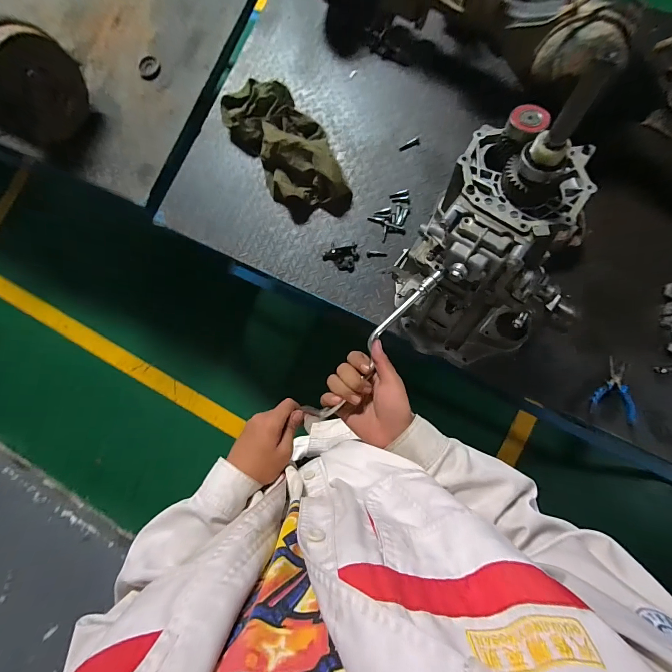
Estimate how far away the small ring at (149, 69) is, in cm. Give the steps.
Opposite edges: (149, 54), (149, 81)
Actual size ≈ 7.9 cm
Size in pixels = 81 − 54 = 27 px
Focal length ≈ 330 px
Depth = focal length × actual size / size in pixels = 330 × 7.9 / 27 = 96.6 cm
